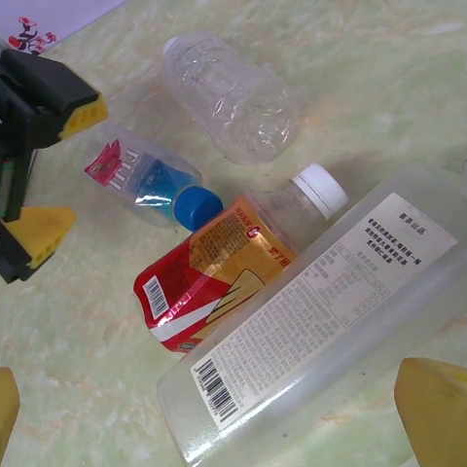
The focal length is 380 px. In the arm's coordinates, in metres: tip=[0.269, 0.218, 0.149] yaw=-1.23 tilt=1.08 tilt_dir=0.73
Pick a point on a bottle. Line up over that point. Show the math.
Bottle: pixel (416, 252)
Where the gripper would land: (363, 413)
Error right in the picture ≈ 0.049 m
Error up in the picture ≈ 0.051 m
Picture right, in the arm's axes = (cos(yaw), sin(yaw)) = (cos(-1.23), sin(-1.23)) = (0.334, -0.942)
Picture up, in the arm's axes = (-sin(yaw), cos(yaw)) = (0.942, 0.334)
Move = error right × picture right + error up × picture up = 0.049 × (0.334, -0.942) + 0.051 × (0.942, 0.334) = (0.064, -0.029) m
Goal = tip + move = (0.269, 0.218) + (0.064, -0.029) = (0.333, 0.189) m
Distance to move = √(0.064² + (-0.029)²) = 0.070 m
Lined up before the move (within 0.02 m)? 0.070 ≥ 0.02, so no
